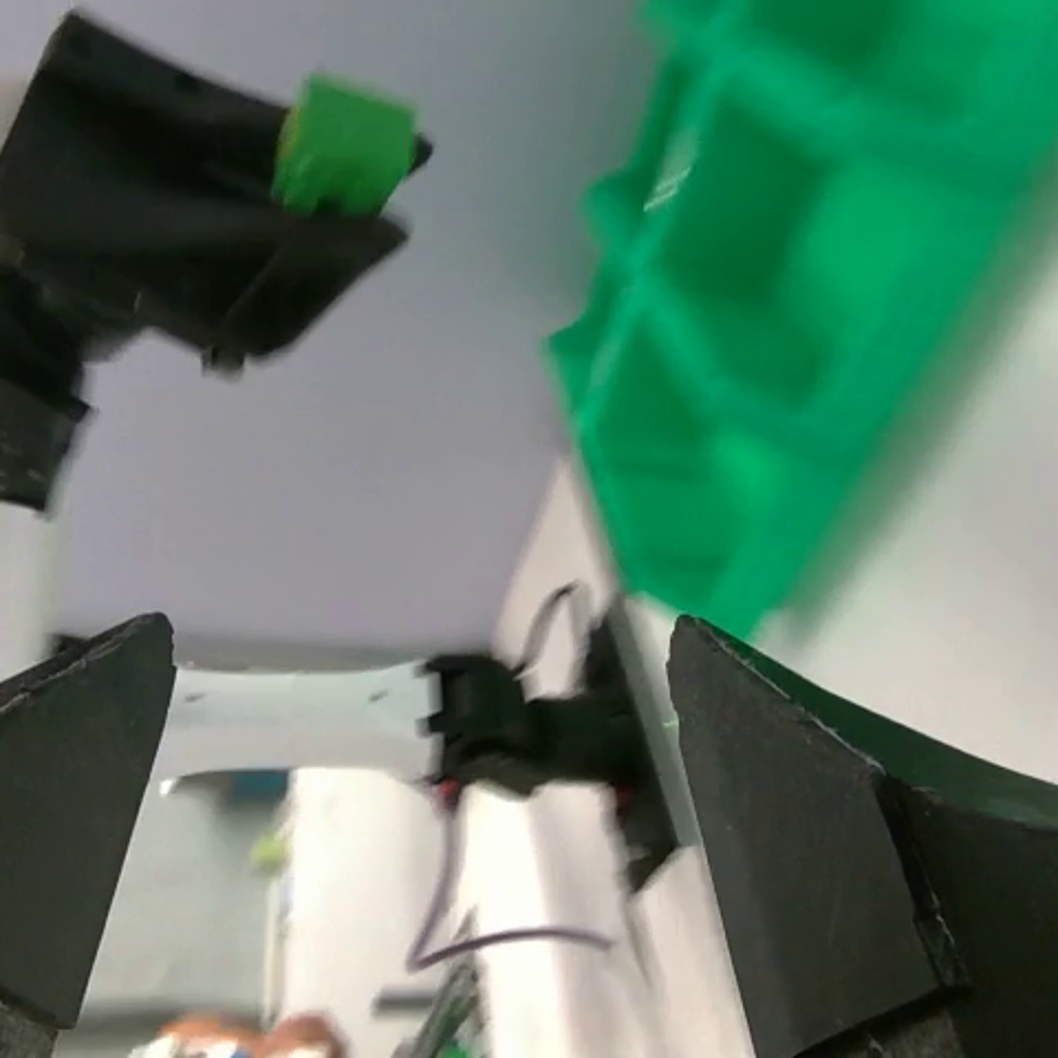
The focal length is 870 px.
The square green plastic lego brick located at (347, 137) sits 9.6 inches from the camera.
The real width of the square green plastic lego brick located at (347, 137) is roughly 1.5 inches.
